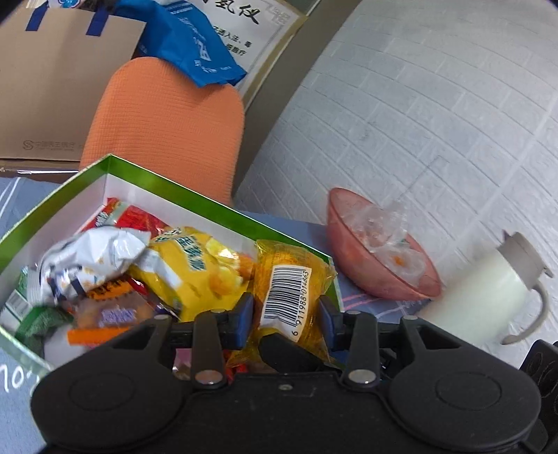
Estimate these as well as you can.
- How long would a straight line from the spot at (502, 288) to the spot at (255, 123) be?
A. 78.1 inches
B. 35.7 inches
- B
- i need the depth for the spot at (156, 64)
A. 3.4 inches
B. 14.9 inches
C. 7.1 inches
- B
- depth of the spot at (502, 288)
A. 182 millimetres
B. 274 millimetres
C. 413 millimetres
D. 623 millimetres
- B
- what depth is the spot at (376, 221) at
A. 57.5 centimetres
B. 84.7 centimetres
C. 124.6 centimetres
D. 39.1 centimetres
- D
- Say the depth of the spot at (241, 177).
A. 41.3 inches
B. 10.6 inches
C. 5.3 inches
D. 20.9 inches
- A
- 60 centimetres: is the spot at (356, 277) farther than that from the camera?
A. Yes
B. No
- B
